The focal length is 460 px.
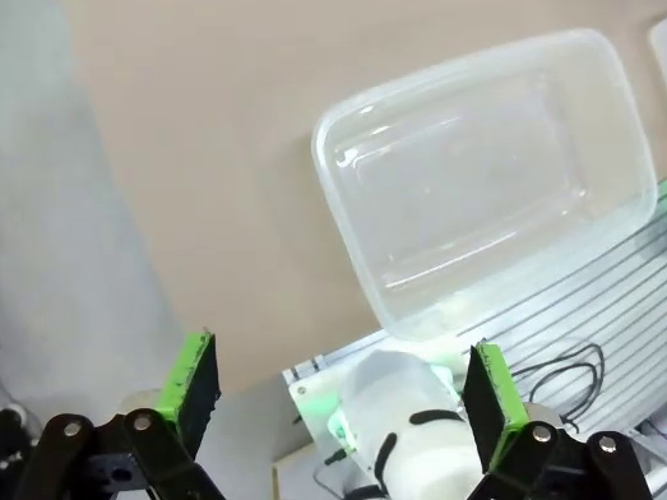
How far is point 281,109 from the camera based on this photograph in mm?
440

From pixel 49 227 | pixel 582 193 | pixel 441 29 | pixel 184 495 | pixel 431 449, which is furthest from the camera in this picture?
pixel 49 227

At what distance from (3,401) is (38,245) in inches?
23.50

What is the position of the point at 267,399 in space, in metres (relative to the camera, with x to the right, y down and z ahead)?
(-0.199, 0.457, 1.350)

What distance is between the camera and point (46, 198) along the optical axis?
1.224 meters

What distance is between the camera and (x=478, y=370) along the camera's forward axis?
0.130 metres

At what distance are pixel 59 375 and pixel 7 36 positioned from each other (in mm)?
1143

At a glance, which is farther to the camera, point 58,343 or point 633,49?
point 58,343

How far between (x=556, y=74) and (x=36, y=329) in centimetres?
152.3

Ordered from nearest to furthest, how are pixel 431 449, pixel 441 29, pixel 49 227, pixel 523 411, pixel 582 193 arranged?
pixel 523 411 < pixel 431 449 < pixel 441 29 < pixel 582 193 < pixel 49 227

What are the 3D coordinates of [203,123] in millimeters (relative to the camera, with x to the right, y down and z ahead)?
(-128, -125, 431)

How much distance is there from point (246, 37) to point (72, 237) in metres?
1.099

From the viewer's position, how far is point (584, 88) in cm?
48.7

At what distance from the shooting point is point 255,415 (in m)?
1.352

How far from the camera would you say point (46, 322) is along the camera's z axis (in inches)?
49.74

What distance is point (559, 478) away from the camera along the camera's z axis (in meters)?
0.088

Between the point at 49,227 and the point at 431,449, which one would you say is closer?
the point at 431,449

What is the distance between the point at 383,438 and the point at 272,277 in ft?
0.688

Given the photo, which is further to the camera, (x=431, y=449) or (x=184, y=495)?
(x=431, y=449)

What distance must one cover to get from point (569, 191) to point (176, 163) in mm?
440

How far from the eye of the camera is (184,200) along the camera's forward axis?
437 mm

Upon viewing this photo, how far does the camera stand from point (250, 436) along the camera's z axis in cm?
136.1

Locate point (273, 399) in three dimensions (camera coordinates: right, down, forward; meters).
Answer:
(-0.180, 0.457, 1.351)
